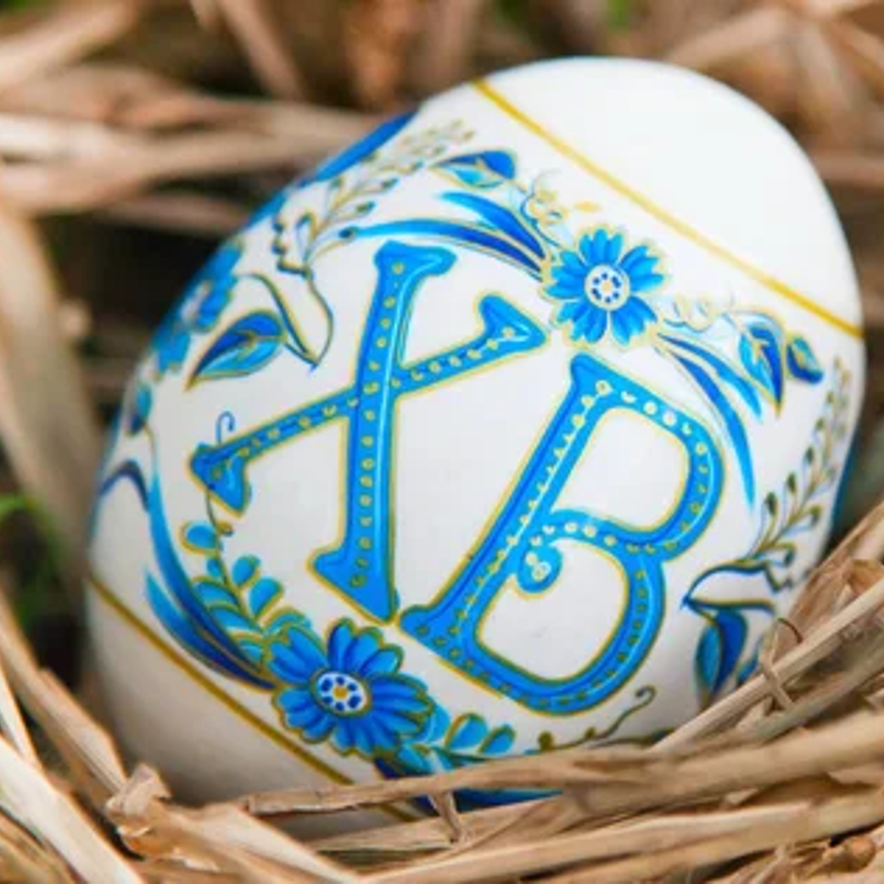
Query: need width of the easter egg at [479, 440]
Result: 4.1 cm
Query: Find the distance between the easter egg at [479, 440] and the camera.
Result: 14.1 cm
